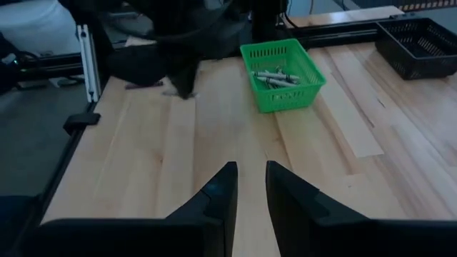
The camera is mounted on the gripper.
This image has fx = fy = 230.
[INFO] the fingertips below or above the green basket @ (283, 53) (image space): below
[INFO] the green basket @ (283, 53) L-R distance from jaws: right: 9.5 centimeters
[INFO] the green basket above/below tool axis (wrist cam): up: 3.5 centimeters
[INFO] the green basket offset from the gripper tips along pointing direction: 39.6 centimeters
